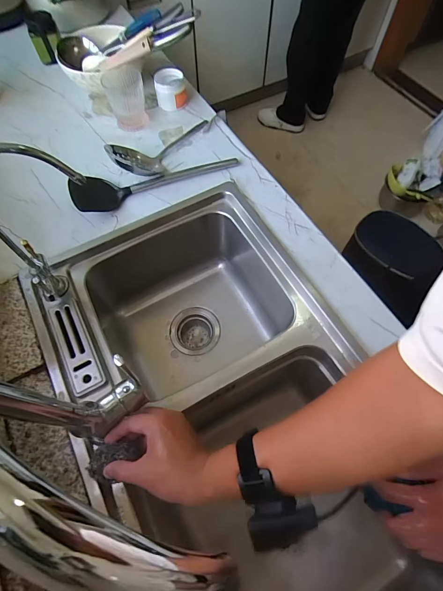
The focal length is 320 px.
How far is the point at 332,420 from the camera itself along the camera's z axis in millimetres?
296

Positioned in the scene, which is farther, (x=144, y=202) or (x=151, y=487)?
(x=144, y=202)

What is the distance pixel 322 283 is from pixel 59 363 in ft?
1.444

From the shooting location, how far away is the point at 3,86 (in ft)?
2.854

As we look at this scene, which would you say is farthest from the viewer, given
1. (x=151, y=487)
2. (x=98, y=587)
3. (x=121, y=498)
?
(x=121, y=498)

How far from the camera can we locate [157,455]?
35.9 cm

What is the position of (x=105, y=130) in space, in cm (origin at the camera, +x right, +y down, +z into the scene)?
(-27.4, -38.8, 75.5)

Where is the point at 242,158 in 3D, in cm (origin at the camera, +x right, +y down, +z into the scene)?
(4.5, -29.1, 68.3)

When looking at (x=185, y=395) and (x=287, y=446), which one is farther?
(x=185, y=395)

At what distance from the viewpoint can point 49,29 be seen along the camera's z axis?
0.894 meters

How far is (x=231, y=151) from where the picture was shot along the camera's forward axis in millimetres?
685

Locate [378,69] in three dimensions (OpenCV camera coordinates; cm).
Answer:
(100.6, -144.7, 205.2)

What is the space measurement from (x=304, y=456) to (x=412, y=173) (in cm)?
152.6

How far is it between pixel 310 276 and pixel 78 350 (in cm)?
39.6

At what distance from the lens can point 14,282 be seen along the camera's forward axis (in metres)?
0.564

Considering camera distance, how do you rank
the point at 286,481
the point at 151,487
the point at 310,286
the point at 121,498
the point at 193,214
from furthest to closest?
the point at 193,214
the point at 310,286
the point at 121,498
the point at 151,487
the point at 286,481

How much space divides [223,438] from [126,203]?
19.51 inches

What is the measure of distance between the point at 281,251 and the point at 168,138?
0.401 metres

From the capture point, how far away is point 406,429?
0.263 m

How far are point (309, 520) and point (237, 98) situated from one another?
2.033 metres

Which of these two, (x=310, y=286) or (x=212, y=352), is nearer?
(x=310, y=286)

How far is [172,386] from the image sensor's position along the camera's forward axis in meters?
0.661

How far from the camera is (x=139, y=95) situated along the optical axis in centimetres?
73.0
